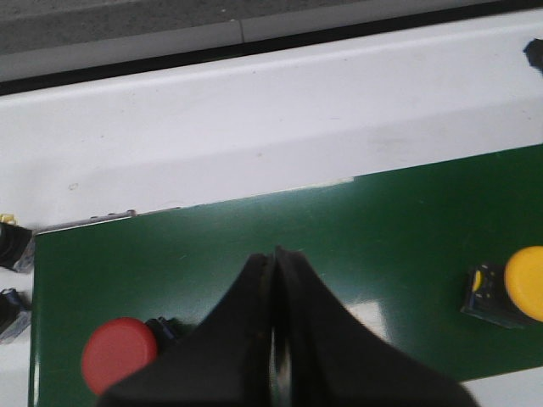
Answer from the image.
Out of the point at (334, 251) and the point at (232, 176), which one is the farther away?

As for the point at (334, 251) and the point at (232, 176), the farther away is the point at (232, 176).

In this picture, how far from the camera is the point at (520, 298)?

The distance from the camera to the point at (520, 298) is 21.7 cm.

Distance from camera to the point at (249, 107): does it exceed 70 cm?

no

Farther one, the point at (204, 131) or the point at (286, 230)?

Of the point at (204, 131) and the point at (286, 230), the one farther from the camera is the point at (204, 131).

Depth estimate for the point at (461, 62), please.

The camera is separated from the point at (461, 62) by 42.0 cm.

In three-dimensional space, how far apart are the point at (461, 62) and the point at (520, 298)?

The direct distance between the point at (461, 62) and the point at (520, 298) works out to 27.9 cm.

